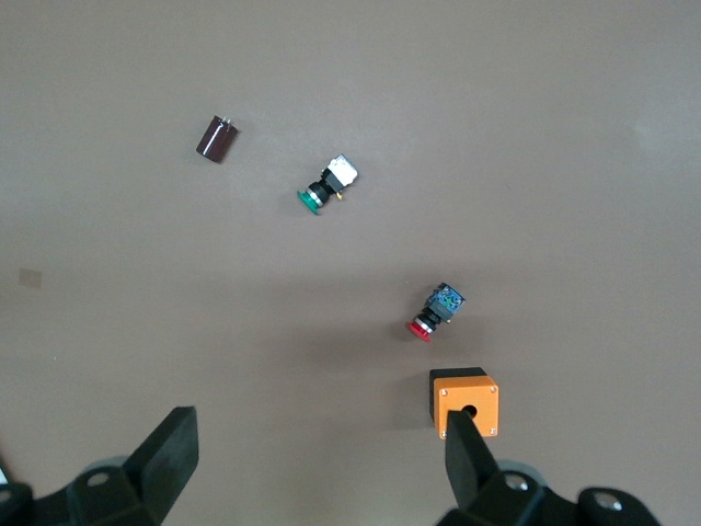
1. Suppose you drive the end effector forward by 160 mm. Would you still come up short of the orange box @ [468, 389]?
Yep.
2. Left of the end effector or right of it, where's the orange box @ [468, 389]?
Right.
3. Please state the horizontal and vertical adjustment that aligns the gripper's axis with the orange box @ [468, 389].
Right: 161 mm / down: 142 mm.
